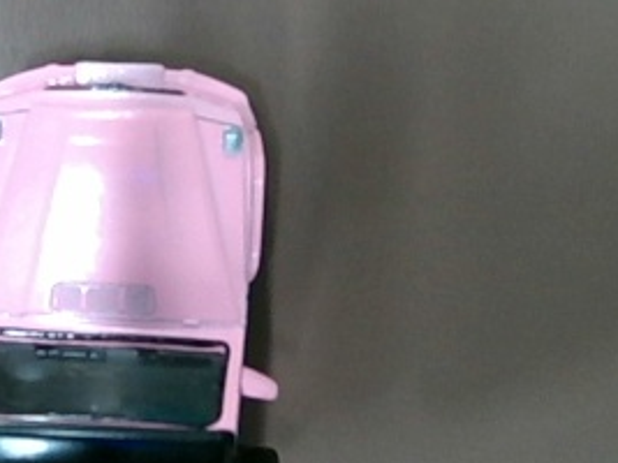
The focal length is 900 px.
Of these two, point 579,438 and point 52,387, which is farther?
point 579,438

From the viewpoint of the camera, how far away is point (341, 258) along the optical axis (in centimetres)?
17.8

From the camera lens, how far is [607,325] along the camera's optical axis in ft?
0.619

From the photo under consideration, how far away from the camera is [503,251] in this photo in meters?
0.182

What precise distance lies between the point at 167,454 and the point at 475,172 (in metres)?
0.083

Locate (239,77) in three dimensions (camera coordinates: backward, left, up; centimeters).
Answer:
(-16.8, 1.3, 2.9)

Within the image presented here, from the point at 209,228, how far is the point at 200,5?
0.049 meters

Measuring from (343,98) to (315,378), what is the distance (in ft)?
0.182

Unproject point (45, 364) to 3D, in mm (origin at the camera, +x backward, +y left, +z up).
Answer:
(-130, 39, -20)

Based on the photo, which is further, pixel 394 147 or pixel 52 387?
pixel 394 147

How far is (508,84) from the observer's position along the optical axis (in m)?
0.176

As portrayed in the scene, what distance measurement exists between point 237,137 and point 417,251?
51 millimetres

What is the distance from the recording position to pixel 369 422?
0.186 m

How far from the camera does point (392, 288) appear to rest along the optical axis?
0.181 meters

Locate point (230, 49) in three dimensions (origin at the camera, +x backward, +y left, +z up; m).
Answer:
(-0.167, 0.015, 0.034)

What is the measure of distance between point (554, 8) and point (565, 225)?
0.136 ft

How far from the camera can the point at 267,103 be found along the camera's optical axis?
170mm

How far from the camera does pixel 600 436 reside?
0.634 feet

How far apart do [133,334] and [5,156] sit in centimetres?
3.5

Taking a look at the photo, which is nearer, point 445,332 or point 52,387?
point 52,387

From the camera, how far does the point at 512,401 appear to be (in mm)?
189
